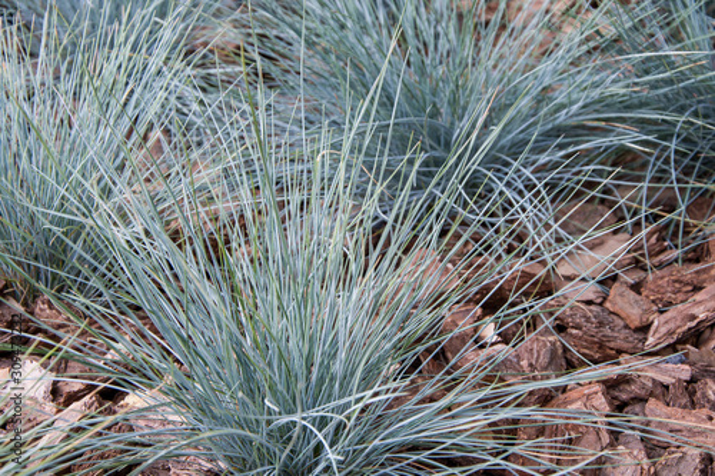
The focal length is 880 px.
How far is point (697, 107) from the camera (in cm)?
65.7
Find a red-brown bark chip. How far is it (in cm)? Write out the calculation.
Position in the image: (631, 306)
Edges: (611, 293), (652, 320)
Size in pixels = √((652 - 611)² + (320 - 293)²) = 49 px
Physical size ≈ 3.3 cm
Depth = focal length · physical size / size in pixels = 880 · 3.3 / 49 = 59.3 cm
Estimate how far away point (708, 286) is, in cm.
59.0
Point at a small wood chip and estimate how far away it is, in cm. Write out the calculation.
Position in the image: (598, 333)
Edges: (556, 320), (642, 348)
Size in pixels = √((642 - 556)² + (348 - 320)²) = 90 px
Physical size ≈ 5.9 cm
Depth = focal length · physical size / size in pixels = 880 · 5.9 / 90 = 57.7 cm
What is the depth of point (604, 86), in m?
0.646
